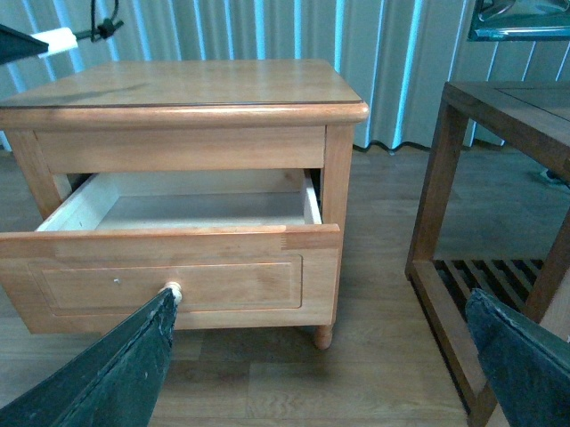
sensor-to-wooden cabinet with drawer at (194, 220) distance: 582 millimetres
